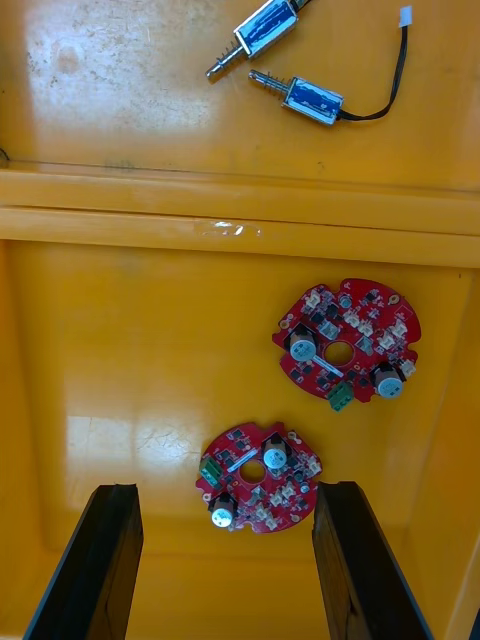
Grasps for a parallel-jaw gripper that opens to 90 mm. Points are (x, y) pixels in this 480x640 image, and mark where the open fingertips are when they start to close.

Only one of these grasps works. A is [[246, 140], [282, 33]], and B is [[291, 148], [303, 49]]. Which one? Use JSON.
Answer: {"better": "B", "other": "blocked"}

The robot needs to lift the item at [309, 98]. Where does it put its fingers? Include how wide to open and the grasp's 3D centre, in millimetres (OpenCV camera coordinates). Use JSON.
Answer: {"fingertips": [[279, 130], [305, 60]], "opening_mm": 37, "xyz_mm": [34, -119, 217]}

